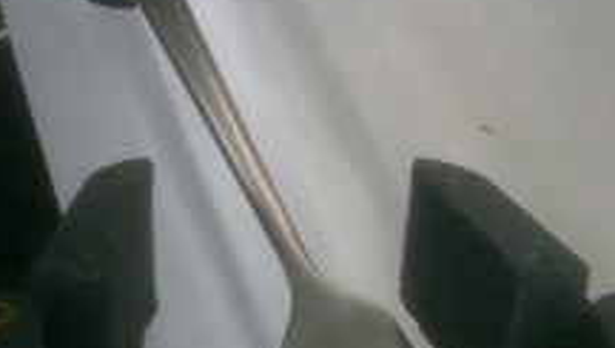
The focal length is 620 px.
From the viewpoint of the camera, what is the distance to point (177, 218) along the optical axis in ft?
0.56

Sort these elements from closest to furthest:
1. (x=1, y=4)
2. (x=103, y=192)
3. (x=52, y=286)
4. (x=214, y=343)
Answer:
(x=52, y=286) < (x=103, y=192) < (x=214, y=343) < (x=1, y=4)

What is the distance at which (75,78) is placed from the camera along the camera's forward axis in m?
0.18

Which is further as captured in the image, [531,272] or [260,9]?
[260,9]

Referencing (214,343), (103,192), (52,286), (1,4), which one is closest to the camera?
(52,286)

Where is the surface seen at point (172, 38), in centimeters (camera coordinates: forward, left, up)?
(13.0, 2.9, 2.9)

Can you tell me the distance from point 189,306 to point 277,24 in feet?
0.27

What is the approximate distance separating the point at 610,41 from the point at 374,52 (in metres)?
0.06

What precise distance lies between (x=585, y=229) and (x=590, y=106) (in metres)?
0.03

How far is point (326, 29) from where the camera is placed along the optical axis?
0.580 ft

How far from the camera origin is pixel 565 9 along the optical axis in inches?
6.90

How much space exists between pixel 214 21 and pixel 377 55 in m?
0.05

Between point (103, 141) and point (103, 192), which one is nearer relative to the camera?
point (103, 192)

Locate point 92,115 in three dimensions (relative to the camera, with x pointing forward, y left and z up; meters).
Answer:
(0.175, 0.063, 0.017)

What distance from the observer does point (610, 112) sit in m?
0.17

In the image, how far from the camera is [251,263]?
0.546 feet

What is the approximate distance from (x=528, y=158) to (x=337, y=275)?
0.189 feet

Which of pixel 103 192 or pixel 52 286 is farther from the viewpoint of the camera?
pixel 103 192

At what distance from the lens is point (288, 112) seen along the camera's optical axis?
17.3 centimetres

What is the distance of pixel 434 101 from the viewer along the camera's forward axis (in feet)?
0.56

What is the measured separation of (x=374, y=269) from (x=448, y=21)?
71 millimetres

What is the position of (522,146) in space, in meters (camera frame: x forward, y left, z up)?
(0.169, -0.055, 0.007)

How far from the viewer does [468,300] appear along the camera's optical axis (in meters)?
0.09
